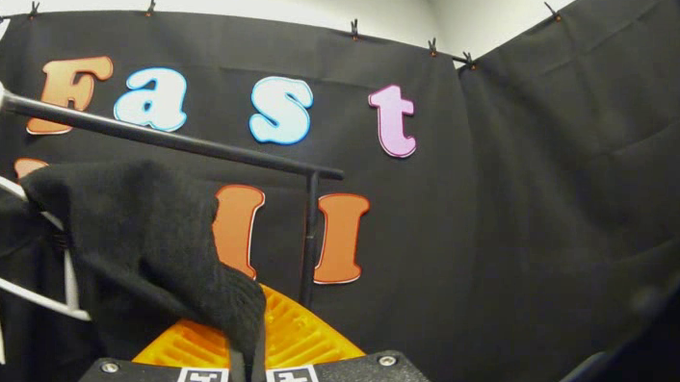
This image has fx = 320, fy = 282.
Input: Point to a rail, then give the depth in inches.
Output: (82, 118), 7.9 inches
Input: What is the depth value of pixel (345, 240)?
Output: 35.0 inches, roughly.
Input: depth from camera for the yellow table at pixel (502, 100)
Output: There isn't a yellow table in this view.
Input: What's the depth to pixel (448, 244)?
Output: Roughly 39.9 inches.
